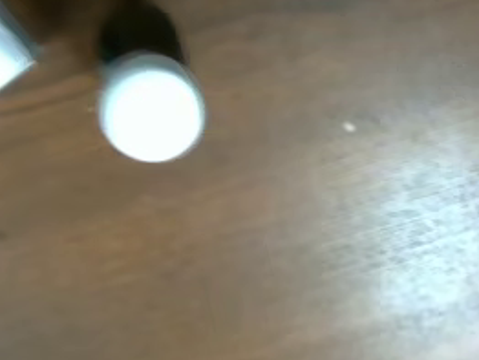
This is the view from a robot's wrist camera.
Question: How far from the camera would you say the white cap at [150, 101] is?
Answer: 17.1 cm

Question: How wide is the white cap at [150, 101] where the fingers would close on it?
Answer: 3.0 cm

